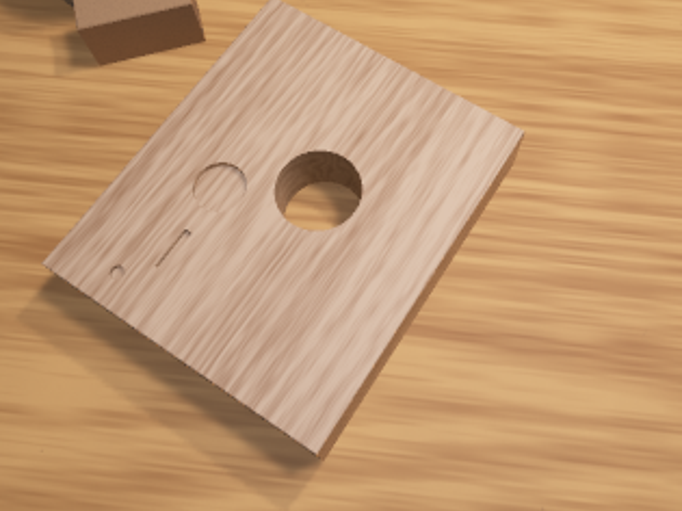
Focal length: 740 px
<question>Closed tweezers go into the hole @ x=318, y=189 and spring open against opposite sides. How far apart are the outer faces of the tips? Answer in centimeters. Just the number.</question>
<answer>5</answer>
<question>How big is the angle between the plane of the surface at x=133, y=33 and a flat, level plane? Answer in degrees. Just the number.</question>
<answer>90</answer>
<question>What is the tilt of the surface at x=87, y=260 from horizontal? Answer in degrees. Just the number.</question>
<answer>0</answer>
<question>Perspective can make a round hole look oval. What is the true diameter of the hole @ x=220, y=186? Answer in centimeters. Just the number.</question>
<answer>3</answer>
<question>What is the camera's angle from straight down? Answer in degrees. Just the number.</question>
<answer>19</answer>
